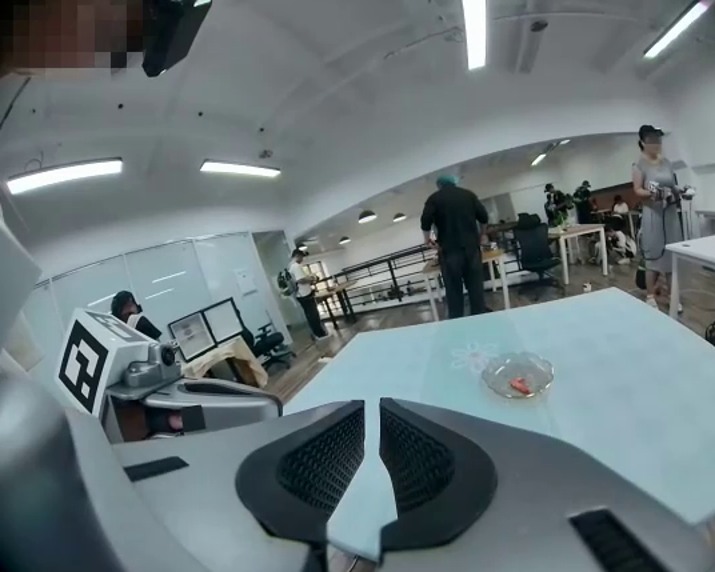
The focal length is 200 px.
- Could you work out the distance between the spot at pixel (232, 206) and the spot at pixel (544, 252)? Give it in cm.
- 495.0 centimeters.
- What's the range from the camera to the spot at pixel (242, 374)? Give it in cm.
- 229.8 centimeters.
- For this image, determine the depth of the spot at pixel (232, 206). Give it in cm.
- 327.5 centimeters.
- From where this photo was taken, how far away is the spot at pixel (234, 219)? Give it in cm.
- 326.2 centimeters.
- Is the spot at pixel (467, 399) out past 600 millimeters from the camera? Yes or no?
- No.
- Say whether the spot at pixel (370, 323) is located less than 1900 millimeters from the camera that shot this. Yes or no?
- No.
